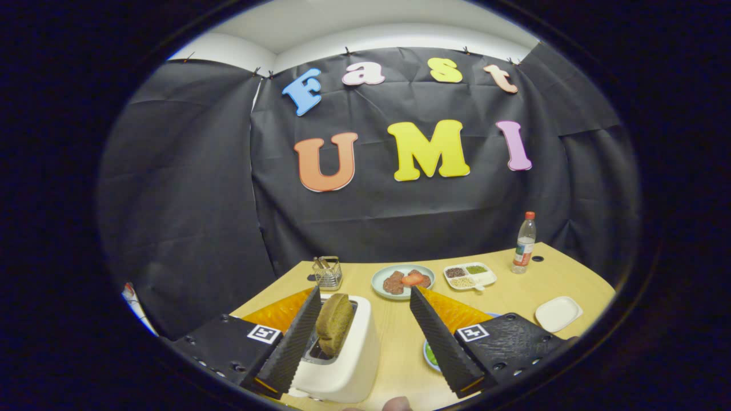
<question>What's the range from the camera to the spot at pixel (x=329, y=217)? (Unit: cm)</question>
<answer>87.5cm</answer>
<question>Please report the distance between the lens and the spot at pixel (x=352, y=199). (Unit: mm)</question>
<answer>857mm</answer>
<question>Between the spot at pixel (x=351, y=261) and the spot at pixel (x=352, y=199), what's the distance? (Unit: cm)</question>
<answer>35.2cm</answer>
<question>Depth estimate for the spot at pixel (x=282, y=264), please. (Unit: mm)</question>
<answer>924mm</answer>
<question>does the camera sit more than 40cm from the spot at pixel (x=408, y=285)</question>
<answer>Yes</answer>
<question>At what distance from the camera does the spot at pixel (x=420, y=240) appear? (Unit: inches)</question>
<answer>32.6in</answer>
